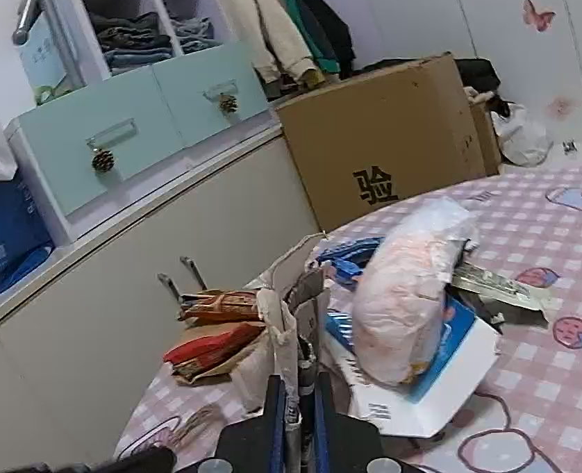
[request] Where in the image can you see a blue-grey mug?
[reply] I don't see the blue-grey mug anywhere in the frame.
[request] Check whether the distance from the camera to the crumpled white plastic bag at (407, 308) is below 0.25 m.
[reply] yes
